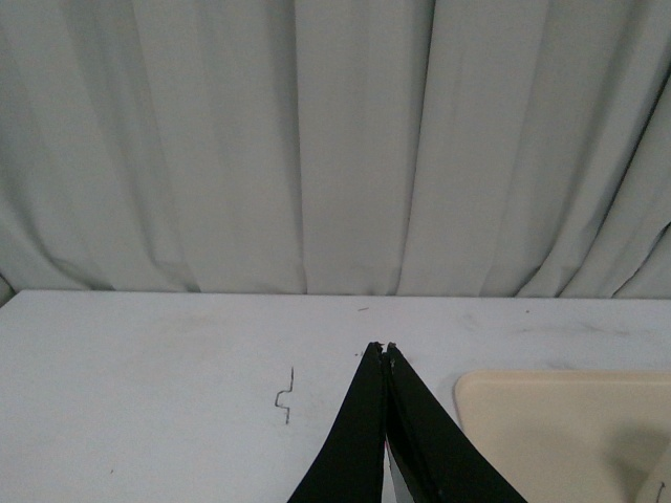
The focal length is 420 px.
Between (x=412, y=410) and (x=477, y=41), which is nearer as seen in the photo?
(x=412, y=410)

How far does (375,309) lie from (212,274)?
209mm

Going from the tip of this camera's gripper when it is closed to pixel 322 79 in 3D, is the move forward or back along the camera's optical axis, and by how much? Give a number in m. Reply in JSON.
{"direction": "forward", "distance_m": 0.265}

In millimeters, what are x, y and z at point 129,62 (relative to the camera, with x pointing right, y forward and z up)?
(-185, 372, 175)

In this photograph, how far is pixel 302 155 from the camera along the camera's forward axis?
16.11 inches

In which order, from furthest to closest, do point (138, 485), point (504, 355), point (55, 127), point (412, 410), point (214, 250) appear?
point (214, 250) → point (504, 355) → point (55, 127) → point (138, 485) → point (412, 410)

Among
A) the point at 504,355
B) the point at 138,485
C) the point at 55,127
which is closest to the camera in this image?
the point at 138,485

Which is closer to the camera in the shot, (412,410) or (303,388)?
(412,410)

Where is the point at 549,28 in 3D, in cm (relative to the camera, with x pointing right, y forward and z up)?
(18.2, 35.1, 19.4)

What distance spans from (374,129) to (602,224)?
29.2cm

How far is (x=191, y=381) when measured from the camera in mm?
427

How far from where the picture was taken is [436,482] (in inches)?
2.40

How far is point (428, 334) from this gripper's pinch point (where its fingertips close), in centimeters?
40.4

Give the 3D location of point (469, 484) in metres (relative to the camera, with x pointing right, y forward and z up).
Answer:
(0.020, 0.060, -0.033)

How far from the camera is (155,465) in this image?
0.348 metres

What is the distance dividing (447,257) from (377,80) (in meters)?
0.221

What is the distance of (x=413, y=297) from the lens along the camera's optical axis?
1.804ft

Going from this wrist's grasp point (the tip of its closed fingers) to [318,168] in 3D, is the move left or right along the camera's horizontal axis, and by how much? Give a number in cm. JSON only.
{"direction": "left", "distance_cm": 2.6}

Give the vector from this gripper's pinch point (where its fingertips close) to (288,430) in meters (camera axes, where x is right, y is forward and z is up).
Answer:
(-0.051, 0.276, -0.135)

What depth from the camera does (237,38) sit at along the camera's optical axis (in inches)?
13.94

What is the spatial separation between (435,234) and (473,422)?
0.652ft

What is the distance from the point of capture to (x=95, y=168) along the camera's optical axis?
0.419m

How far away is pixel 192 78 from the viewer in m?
0.368

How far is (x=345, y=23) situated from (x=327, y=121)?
8.2 centimetres

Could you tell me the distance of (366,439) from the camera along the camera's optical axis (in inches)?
2.69

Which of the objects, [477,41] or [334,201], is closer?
[477,41]

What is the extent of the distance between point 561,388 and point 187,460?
0.361 meters
